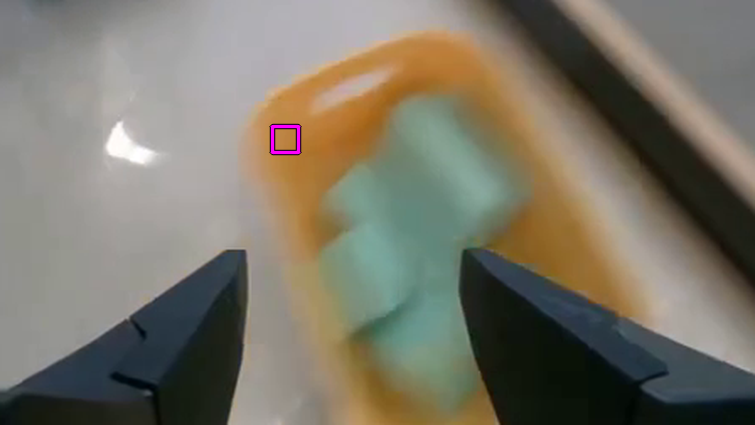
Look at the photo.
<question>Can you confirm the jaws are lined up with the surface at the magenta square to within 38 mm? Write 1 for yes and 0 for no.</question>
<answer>1</answer>
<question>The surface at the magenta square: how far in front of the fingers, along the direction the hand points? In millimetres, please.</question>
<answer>about 113 mm</answer>
